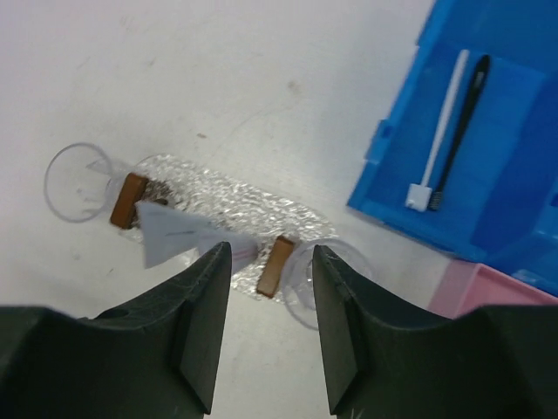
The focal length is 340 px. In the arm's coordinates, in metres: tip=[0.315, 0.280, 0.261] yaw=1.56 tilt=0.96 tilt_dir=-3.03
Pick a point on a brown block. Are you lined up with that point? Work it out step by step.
Brown block: pixel (268, 284)
Going straight down, the gripper lands at: (311, 242)
Gap right in the picture ≈ -0.036 m
Gap up in the picture ≈ -0.038 m
Picture right, in the arm's axes = (cos(yaw), sin(yaw)) = (cos(1.56), sin(1.56)) = (0.011, 1.000)
Picture up, in the arm's axes = (-sin(yaw), cos(yaw)) = (-1.000, 0.011)
Move = gap right × picture right + gap up × picture up = -0.036 × (0.011, 1.000) + (-0.038) × (-1.000, 0.011) = (0.038, -0.036) m
Target = tip + move = (0.315, 0.280) + (0.038, -0.036) = (0.353, 0.244) m
Distance to move = √(0.038² + (-0.036)²) = 0.052 m
Lined up (within 0.02 m)? 0.052 ≥ 0.02, so no
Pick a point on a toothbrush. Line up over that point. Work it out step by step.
Toothbrush: pixel (477, 82)
Going straight down, the gripper lands at: (311, 242)
Gap right in the picture ≈ 0.186 m
Gap up in the picture ≈ 0.177 m
Picture right, in the arm's axes = (cos(yaw), sin(yaw)) = (cos(1.56), sin(1.56)) = (0.011, 1.000)
Picture up, in the arm's axes = (-sin(yaw), cos(yaw)) = (-1.000, 0.011)
Move = gap right × picture right + gap up × picture up = 0.186 × (0.011, 1.000) + 0.177 × (-1.000, 0.011) = (-0.175, 0.188) m
Target = tip + move = (0.315, 0.280) + (-0.175, 0.188) = (0.140, 0.468) m
Distance to move = √((-0.175)² + 0.188²) = 0.257 m
Lined up to begin with (within 0.02 m)? 0.257 ≥ 0.02, so no
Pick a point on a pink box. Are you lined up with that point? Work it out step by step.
Pink box: pixel (469, 285)
Going straight down, the gripper lands at: (311, 242)
Gap right in the picture ≈ 0.149 m
Gap up in the picture ≈ -0.037 m
Picture right, in the arm's axes = (cos(yaw), sin(yaw)) = (cos(1.56), sin(1.56)) = (0.011, 1.000)
Picture up, in the arm's axes = (-sin(yaw), cos(yaw)) = (-1.000, 0.011)
Move = gap right × picture right + gap up × picture up = 0.149 × (0.011, 1.000) + (-0.037) × (-1.000, 0.011) = (0.039, 0.149) m
Target = tip + move = (0.315, 0.280) + (0.039, 0.149) = (0.354, 0.429) m
Distance to move = √(0.039² + 0.149²) = 0.154 m
Lined up (within 0.02 m)? 0.154 ≥ 0.02, so no
